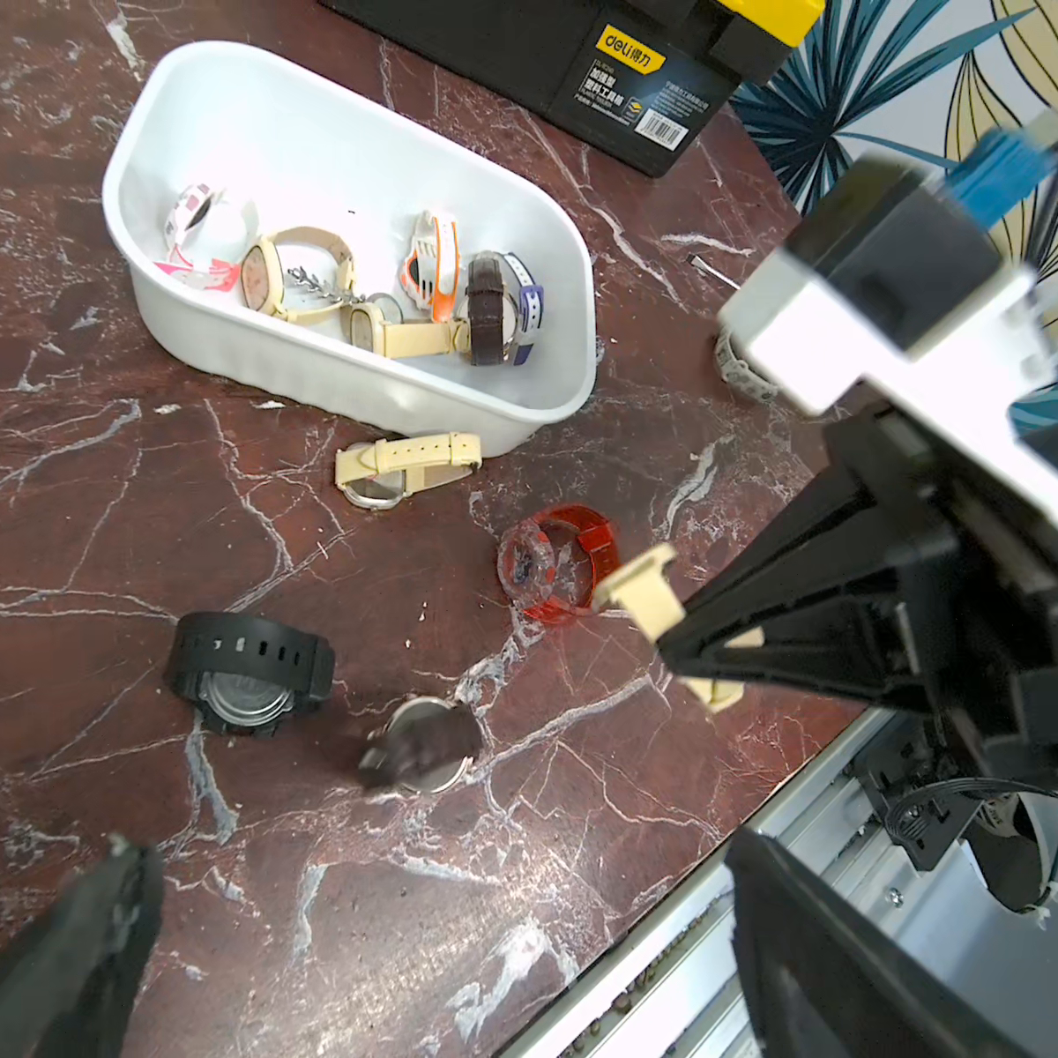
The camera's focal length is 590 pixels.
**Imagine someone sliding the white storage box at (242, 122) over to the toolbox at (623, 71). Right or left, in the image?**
right

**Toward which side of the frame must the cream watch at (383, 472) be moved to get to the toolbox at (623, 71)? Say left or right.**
right

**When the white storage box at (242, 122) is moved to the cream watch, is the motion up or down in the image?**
down

